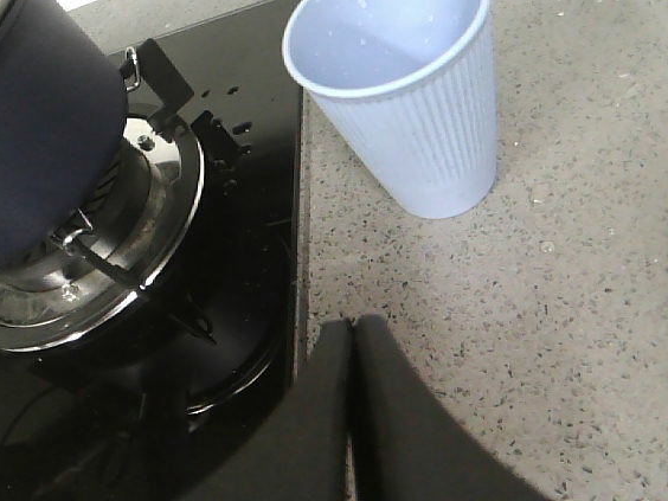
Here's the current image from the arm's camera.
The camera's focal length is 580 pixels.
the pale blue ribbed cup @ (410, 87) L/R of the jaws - Right
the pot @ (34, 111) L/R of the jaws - Left
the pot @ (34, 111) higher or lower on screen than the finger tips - Higher
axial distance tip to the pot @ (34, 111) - 15.4 cm
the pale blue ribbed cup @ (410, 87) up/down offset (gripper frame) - 3.8 cm up
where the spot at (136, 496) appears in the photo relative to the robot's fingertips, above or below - Below
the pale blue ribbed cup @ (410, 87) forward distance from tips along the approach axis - 10.6 cm
